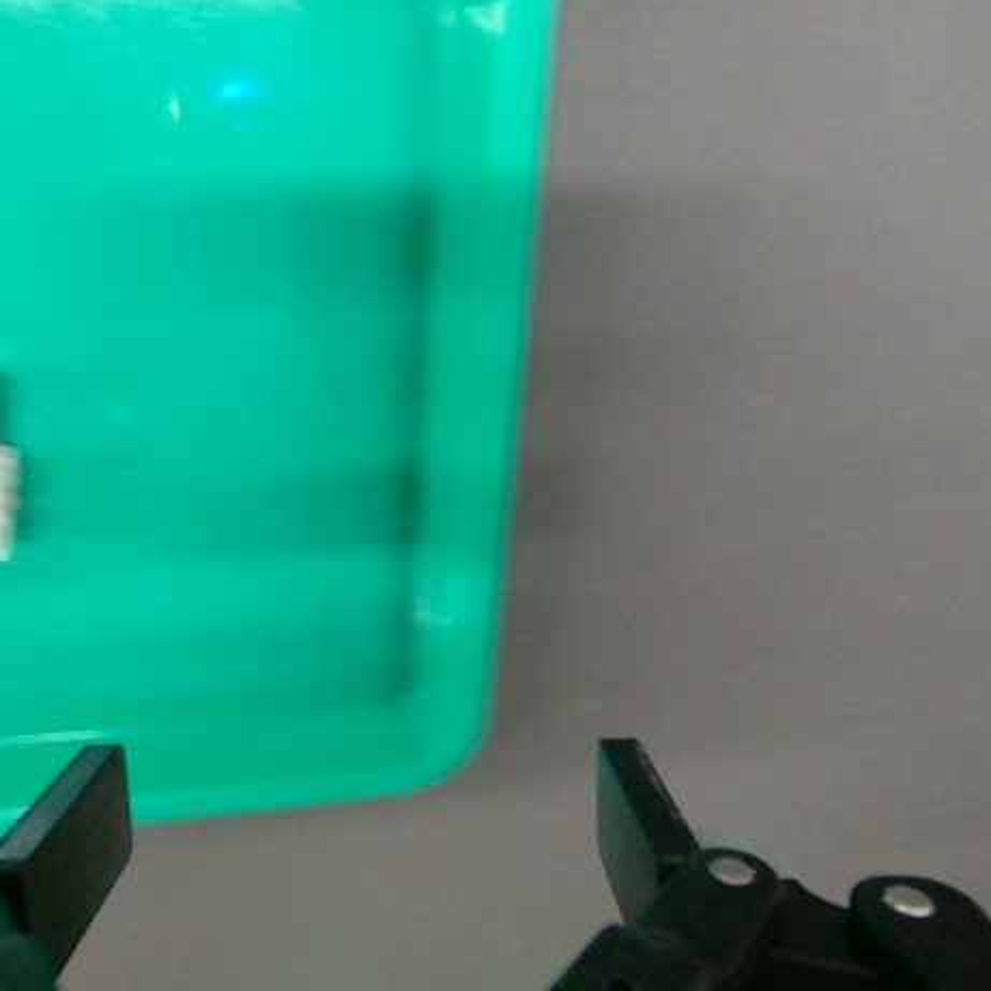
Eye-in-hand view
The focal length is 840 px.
Operator: Is the green tray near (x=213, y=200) leftwards compared to the claw? Answer yes or no.
Robot: yes
Operator: Tell me whether the hand should shift up or down, as the wrist camera sees it, to point at the green tray.
Robot: up
Operator: Would the green tray remain out ahead of the end effector after it moves 9.7 inches forward? Answer yes or no.
Robot: no
